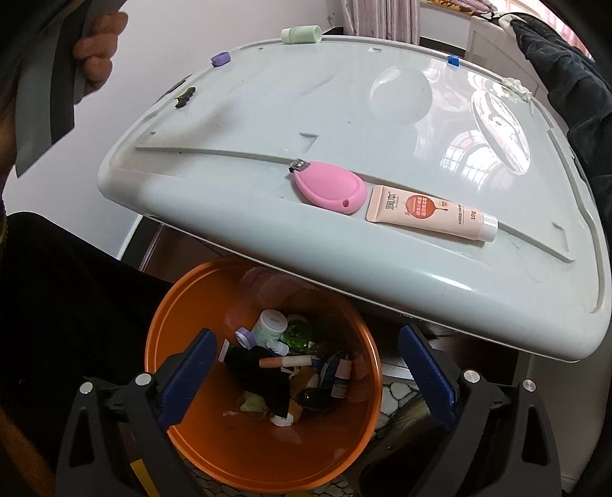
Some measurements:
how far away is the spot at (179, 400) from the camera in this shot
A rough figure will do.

Roughly 7 centimeters from the viewpoint.

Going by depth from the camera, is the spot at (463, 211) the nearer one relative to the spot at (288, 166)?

Yes

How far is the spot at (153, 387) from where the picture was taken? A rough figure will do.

6 centimeters, roughly.

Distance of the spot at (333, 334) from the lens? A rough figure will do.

Roughly 36 centimeters.

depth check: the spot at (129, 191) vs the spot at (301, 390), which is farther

The spot at (301, 390) is the more distant one.

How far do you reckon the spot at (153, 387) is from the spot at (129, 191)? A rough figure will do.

Just about 20 centimeters.

